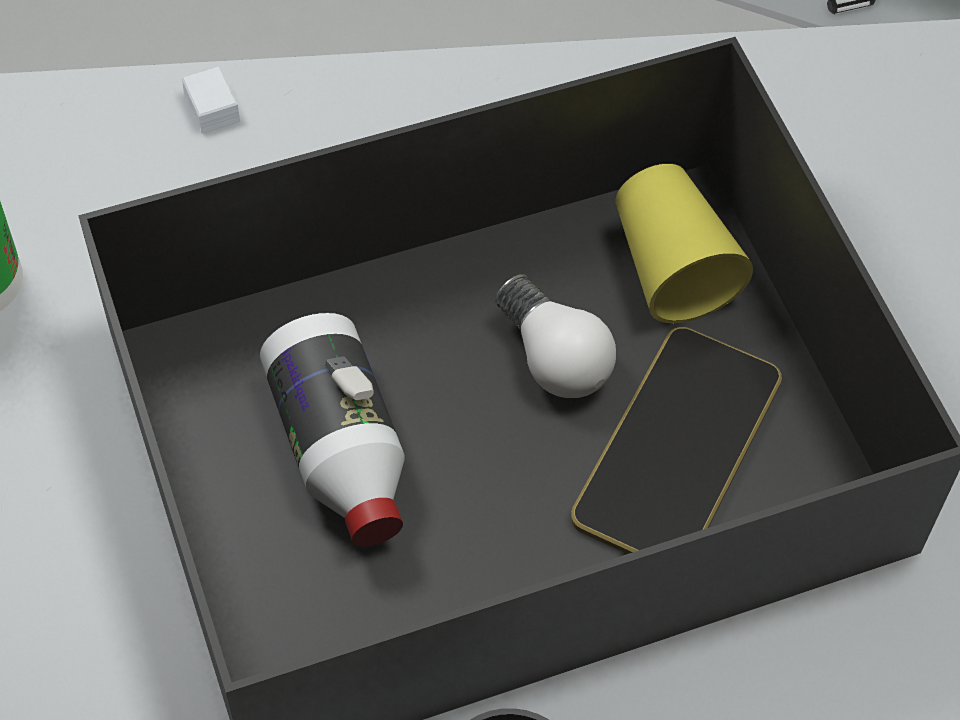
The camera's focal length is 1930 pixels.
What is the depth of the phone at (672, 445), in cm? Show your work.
Physical span ≈ 7.3 cm
Opposite edges: (621, 420), (733, 476)
Span in the image = sqrt((733 - 621)^2 + (476 - 420)^2) = 125 px
Distance = focal length * physical span / span in the image = 1930 * 7.3 / 125 = 112.7 cm
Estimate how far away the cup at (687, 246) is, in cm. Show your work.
Physical span ≈ 9.6 cm
Opposite edges: (661, 164), (709, 313)
Span in the image = sqrt((709 - 661)^2 + (313 - 164)^2) = 157 px
Distance = focal length * physical span / span in the image = 1930 * 9.6 / 157 = 118.0 cm
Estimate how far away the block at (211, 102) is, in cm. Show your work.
Physical span ≈ 3.8 cm
Opposite edges: (201, 72), (219, 126)
Span in the image = sqrt((219 - 201)^2 + (126 - 72)^2) = 57 px
Distance = focal length * physical span / span in the image = 1930 * 3.8 / 57 = 128.7 cm
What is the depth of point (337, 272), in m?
1.20
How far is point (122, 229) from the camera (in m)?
1.09
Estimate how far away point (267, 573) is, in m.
1.09
